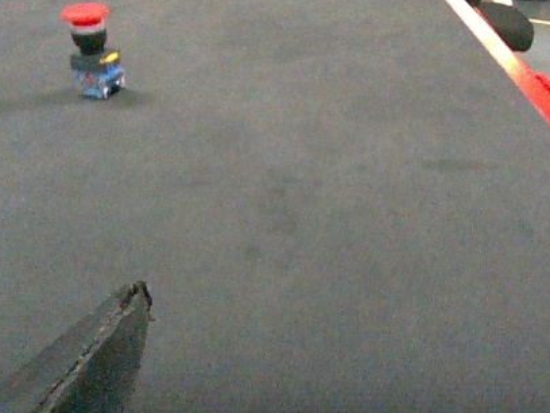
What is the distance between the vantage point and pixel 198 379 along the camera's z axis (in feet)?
0.863

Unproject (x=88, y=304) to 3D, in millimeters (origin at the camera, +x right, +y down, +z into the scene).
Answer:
(-99, 52, 300)

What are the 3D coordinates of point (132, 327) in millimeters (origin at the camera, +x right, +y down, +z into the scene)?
(-24, 21, 97)

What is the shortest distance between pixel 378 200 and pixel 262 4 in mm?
556

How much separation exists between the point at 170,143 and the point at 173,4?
470 mm

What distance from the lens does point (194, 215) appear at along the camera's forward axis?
0.358 m

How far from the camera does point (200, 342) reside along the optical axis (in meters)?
0.277

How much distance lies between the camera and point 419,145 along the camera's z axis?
0.429 meters

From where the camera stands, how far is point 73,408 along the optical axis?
8.0cm

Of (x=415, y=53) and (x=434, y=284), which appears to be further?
(x=415, y=53)

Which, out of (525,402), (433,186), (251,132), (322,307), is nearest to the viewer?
(525,402)

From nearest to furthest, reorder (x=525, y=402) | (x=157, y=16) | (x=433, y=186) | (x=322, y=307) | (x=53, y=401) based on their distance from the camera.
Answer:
1. (x=53, y=401)
2. (x=525, y=402)
3. (x=322, y=307)
4. (x=433, y=186)
5. (x=157, y=16)

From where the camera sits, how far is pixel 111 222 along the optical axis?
35.6 centimetres

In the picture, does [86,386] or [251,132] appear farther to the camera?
[251,132]

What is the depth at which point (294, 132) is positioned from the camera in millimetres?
451

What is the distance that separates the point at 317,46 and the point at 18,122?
34.1cm

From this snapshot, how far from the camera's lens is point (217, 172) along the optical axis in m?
0.400

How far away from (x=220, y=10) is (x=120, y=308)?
0.773m

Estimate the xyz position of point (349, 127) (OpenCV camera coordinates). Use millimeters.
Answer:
(64, -68, 458)

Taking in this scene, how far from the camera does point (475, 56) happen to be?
617 mm

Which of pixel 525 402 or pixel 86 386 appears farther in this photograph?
pixel 525 402

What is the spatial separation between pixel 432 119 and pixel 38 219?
323 mm

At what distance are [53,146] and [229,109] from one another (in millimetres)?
150
